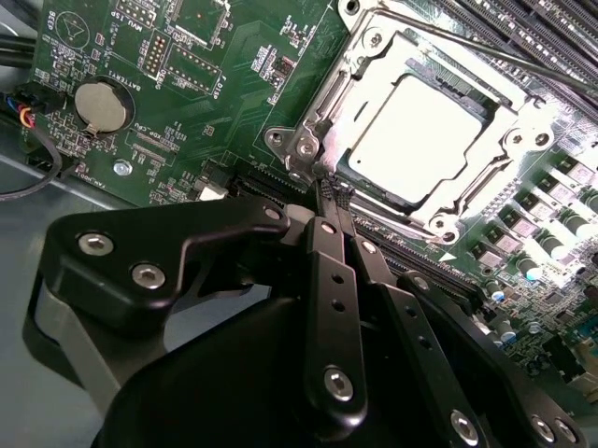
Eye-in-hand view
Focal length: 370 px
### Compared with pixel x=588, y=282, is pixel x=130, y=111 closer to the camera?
Yes.

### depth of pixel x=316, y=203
Roughly 14.6 cm from the viewpoint.

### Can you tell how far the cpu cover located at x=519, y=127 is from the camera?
It's roughly 14.4 cm from the lens.

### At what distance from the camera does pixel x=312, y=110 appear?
Around 14.3 cm.

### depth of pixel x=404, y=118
Around 14.1 cm.

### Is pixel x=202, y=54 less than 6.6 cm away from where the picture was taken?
No.

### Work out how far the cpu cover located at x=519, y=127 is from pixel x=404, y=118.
~4.6 cm

